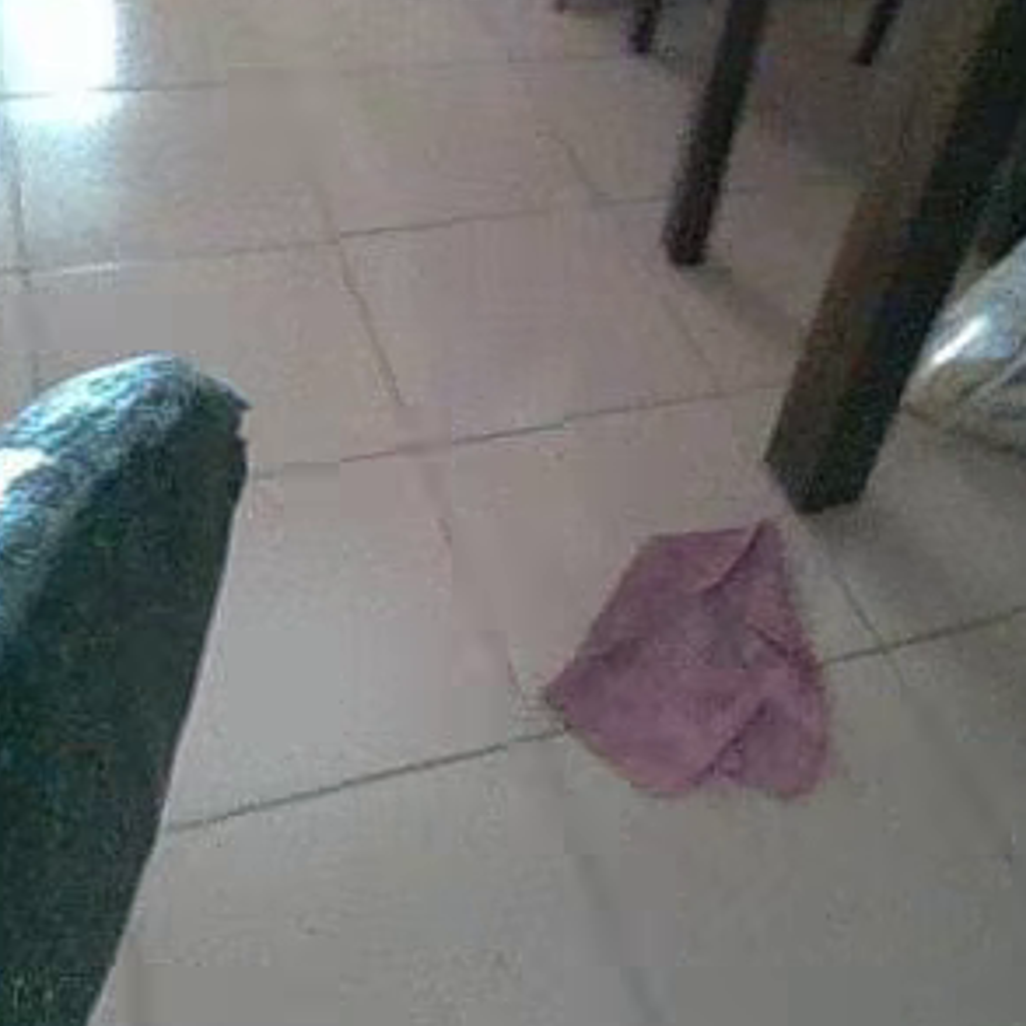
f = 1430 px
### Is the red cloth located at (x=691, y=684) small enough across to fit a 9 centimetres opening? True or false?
False.

